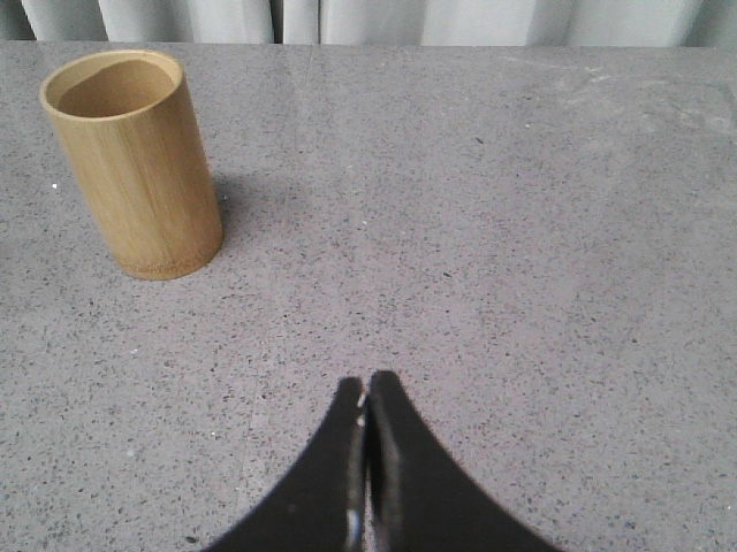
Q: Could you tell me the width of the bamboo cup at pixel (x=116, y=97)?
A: 74 millimeters.
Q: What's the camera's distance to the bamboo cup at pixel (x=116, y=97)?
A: 352 millimeters.
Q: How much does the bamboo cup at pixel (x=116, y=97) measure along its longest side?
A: 146 millimeters.
